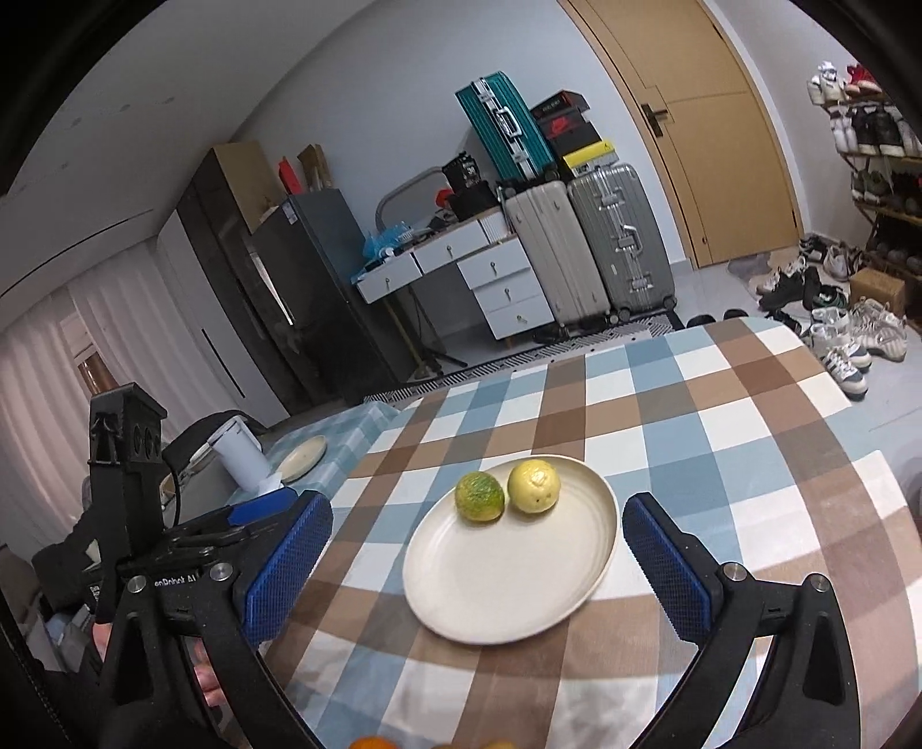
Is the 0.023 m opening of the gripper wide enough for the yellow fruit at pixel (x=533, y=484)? No.
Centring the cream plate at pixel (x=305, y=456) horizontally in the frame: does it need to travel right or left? right
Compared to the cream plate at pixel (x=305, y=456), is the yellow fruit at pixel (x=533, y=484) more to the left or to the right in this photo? right
